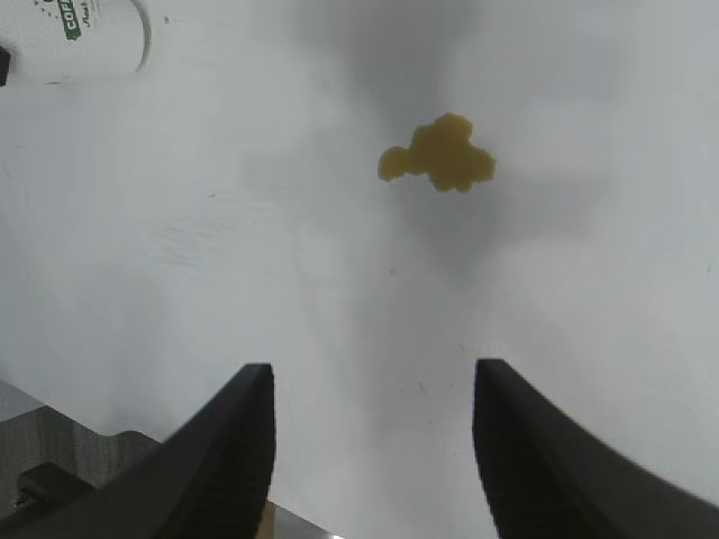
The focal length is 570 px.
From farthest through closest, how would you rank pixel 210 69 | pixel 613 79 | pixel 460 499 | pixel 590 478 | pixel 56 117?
pixel 56 117 > pixel 210 69 > pixel 460 499 > pixel 613 79 > pixel 590 478

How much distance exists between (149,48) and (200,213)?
12.1 cm

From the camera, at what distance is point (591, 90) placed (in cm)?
26.5

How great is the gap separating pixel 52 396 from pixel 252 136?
0.308 meters

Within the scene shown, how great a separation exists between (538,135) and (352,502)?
23.8cm

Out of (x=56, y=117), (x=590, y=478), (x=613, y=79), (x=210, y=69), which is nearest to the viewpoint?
(x=590, y=478)

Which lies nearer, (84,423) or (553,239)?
(553,239)

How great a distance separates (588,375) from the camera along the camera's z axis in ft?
0.909

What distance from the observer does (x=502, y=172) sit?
0.288m

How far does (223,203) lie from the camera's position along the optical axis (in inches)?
15.05

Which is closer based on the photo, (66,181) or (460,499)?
(460,499)

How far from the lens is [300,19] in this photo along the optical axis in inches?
13.34

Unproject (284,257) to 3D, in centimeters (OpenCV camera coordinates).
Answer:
(-4.9, 0.0, 36.1)

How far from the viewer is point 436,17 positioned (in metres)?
0.298

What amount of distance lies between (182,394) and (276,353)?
0.096m

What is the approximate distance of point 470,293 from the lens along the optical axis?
0.302 meters

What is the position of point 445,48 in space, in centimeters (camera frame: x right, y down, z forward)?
(4.2, -10.7, 29.7)

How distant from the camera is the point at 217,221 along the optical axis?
38.6 cm

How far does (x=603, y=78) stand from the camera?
0.262 metres

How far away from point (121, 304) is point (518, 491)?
407mm

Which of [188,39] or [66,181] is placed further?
[66,181]

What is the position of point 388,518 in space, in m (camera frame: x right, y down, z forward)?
(0.014, 0.153, 0.340)

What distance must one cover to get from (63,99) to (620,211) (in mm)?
413
